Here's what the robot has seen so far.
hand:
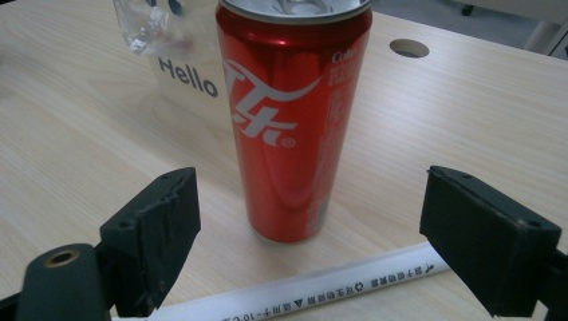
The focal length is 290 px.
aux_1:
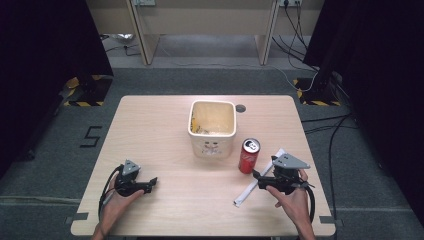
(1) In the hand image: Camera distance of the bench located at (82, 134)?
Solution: Estimated at 260 mm.
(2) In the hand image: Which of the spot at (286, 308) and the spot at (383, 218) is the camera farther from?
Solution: That's the spot at (383, 218).
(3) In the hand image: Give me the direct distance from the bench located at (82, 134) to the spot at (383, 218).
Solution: Roughly 266 mm.
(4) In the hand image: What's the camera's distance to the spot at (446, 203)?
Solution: Close to 83 mm.
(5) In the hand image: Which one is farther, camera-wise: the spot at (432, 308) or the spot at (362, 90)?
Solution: That would be the spot at (362, 90).
